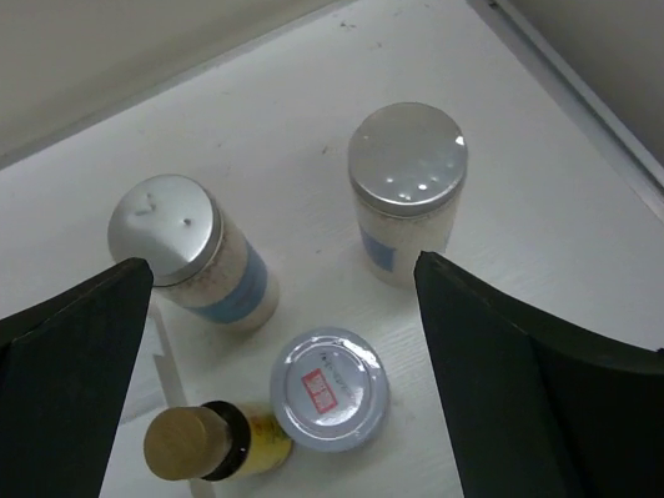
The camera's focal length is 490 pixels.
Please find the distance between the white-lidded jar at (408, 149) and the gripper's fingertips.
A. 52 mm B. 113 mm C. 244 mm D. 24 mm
B.
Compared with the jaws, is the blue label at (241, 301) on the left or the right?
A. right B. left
B.
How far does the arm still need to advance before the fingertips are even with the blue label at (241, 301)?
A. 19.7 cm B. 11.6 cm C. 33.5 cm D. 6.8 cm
D.
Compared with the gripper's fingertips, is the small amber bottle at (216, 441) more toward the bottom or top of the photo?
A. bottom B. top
A.
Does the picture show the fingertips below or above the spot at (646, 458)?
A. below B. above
B.
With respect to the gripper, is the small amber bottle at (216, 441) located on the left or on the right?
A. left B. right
A.
